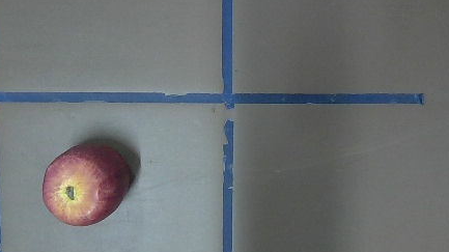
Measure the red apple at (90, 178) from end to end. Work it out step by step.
Real size ≈ 8.1 cm
Edges: (54, 215), (117, 152)
Apparent size = √((117 - 54)² + (215 - 152)²) = 89 px
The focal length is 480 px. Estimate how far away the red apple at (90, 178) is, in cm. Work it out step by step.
Depth = focal length · real size / apparent size = 480 · 8.1 / 89 = 43.7 cm
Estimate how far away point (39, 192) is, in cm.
49.2
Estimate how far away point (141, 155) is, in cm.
48.6
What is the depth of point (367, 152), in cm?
48.5
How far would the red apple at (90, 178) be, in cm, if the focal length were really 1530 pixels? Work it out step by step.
Depth = focal length · real size / apparent size = 1530 · 8.1 / 89 = 139.2 cm
